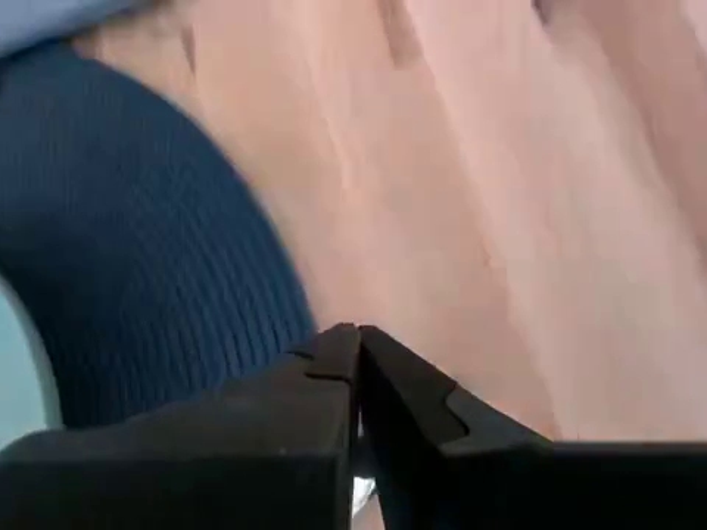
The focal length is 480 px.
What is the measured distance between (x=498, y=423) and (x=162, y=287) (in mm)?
148

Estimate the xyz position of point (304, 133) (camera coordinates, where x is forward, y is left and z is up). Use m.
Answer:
(0.184, 0.019, 0.051)

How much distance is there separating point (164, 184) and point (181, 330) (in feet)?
0.20

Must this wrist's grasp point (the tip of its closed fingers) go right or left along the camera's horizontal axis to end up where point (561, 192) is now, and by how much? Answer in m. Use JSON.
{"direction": "right", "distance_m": 0.068}

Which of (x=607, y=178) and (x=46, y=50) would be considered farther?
(x=46, y=50)

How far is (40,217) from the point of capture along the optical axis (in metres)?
0.19

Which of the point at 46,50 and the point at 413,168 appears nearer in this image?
the point at 413,168

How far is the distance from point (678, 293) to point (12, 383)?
0.24 meters

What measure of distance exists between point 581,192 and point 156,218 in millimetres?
156

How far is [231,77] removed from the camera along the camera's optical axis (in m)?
0.19

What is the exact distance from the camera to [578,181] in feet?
0.55

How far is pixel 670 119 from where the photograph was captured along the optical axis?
0.17 m

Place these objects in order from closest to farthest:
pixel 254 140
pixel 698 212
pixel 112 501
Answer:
pixel 112 501 < pixel 698 212 < pixel 254 140

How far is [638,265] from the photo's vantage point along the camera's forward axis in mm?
160

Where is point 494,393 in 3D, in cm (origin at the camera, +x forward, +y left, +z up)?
(15.8, -4.5, -4.2)

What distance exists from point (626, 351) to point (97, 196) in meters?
0.20

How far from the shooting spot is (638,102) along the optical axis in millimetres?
170

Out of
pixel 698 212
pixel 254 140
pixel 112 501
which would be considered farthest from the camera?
pixel 254 140

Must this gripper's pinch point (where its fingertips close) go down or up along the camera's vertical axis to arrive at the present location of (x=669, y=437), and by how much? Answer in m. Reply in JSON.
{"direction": "down", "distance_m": 0.033}

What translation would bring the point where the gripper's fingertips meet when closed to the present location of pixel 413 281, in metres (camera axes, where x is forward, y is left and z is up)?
(0.058, -0.018, 0.013)

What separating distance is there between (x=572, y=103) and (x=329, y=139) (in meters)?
0.09

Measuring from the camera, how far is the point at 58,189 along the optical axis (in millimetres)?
194

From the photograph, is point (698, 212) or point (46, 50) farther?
point (46, 50)

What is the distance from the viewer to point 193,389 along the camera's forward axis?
17.0 centimetres

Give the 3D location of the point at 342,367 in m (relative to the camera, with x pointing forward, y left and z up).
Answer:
(0.080, 0.002, -0.017)

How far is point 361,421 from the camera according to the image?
0.315ft

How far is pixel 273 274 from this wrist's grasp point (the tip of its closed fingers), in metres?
0.07
